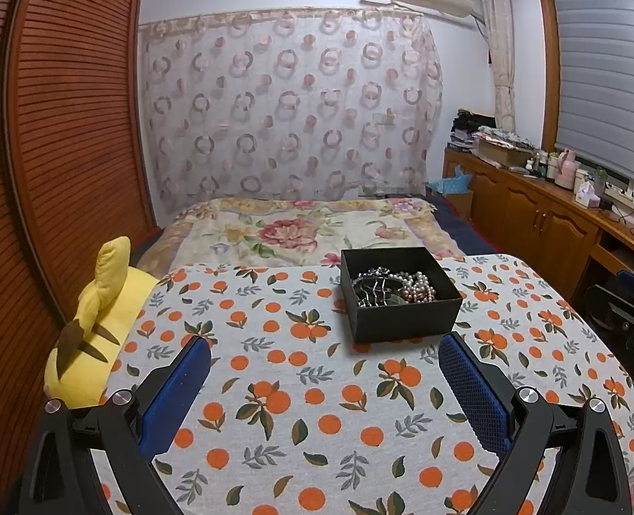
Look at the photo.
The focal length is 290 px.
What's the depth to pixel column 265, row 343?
1.1 feet

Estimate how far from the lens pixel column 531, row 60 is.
4.1 feet

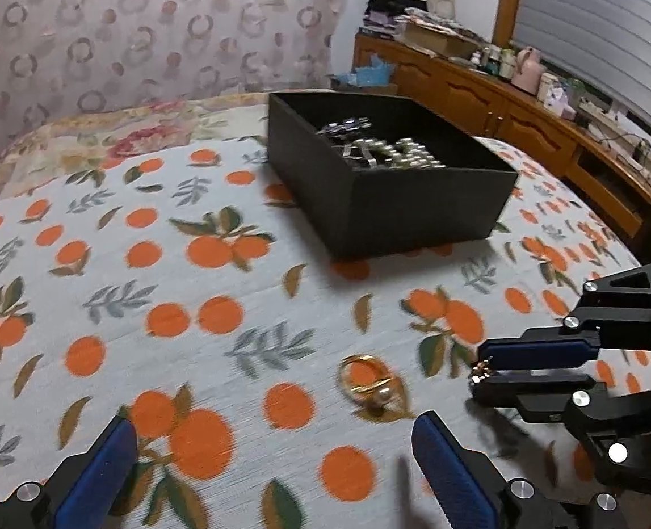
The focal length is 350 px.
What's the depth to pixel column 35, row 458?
0.3 feet

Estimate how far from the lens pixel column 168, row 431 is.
0.4 feet

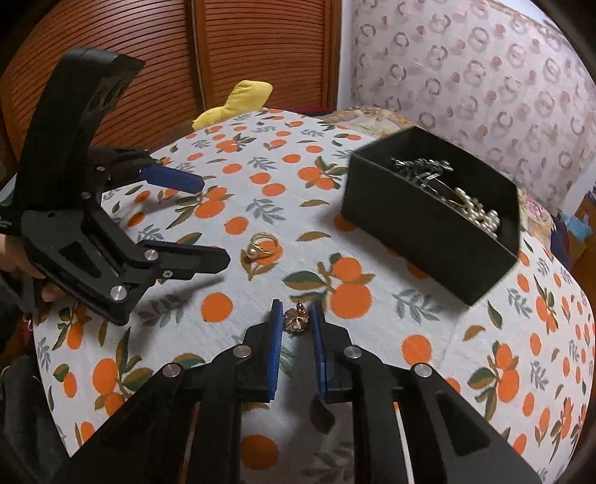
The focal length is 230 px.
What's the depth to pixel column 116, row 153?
0.4 feet

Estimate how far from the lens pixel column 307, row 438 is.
0.3 feet

